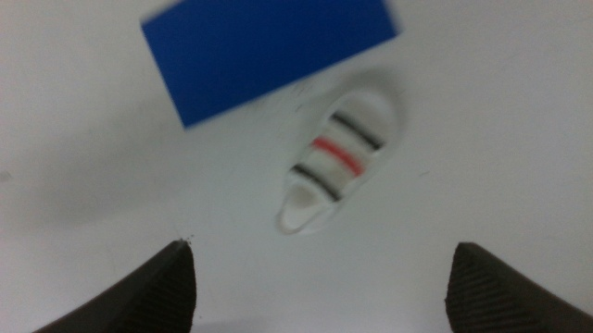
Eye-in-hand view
[request] Find the depth of the shoe located at column 338, row 159. Use cm. Use a full sentence.
[reply] The shoe located at column 338, row 159 has a depth from the camera of 26.4cm.
[request] Depth of the point at column 547, row 92 from the viewer? Use cm. Use a full sentence.
[reply] The point at column 547, row 92 has a depth from the camera of 25.4cm.
[request] What's the range from the camera to the point at column 415, row 238? Use cm. Use a full sentence.
[reply] In this image, the depth of the point at column 415, row 238 is roughly 30.3cm.
[request] Not the pixel distance, the real one: how far is the mat located at column 269, row 51 from the point at column 489, row 88? Use cm. Use a full sentence.
[reply] From the mat located at column 269, row 51 to the point at column 489, row 88 it is 14.9cm.
[request] The point at column 3, row 64 is it farther from camera than the mat located at column 269, row 51?
[reply] Yes
[request] Say which is nearer to the lens: the point at column 9, row 33 or the point at column 489, row 88. Use a full sentence.
[reply] Out of the point at column 9, row 33 and the point at column 489, row 88, closest to the camera is the point at column 489, row 88.
[request] Depth reading at the point at column 268, row 262? Use cm. Use a full sentence.
[reply] The distance from the camera to the point at column 268, row 262 is 34.8cm.
[request] The point at column 170, row 251 is how far from the camera? Use cm. Use a full sentence.
[reply] The camera sees the point at column 170, row 251 at a depth of 10.7cm.
